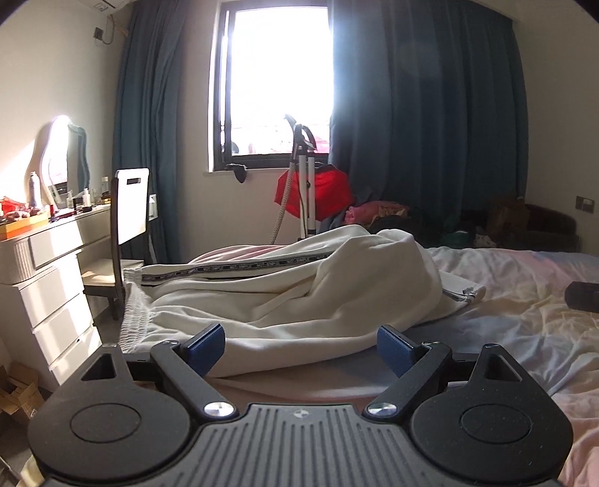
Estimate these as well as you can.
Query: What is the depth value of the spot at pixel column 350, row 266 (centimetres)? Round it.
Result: Approximately 42 cm.
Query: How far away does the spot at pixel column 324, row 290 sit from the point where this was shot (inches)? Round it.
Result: Close to 16 in.
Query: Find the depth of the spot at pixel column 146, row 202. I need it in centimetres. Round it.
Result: About 135 cm.
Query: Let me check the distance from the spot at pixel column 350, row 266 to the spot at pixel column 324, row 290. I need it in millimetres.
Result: That's roughly 56 mm.
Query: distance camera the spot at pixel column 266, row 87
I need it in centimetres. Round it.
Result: Roughly 167 cm.
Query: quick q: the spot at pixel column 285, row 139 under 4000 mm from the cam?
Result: yes
